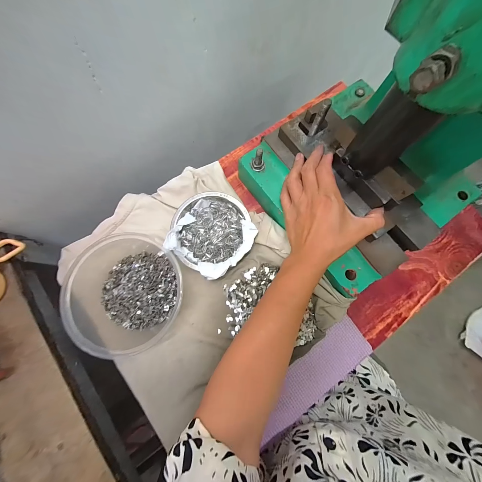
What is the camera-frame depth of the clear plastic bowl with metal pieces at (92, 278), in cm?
27.8
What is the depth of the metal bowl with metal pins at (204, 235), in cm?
31.6
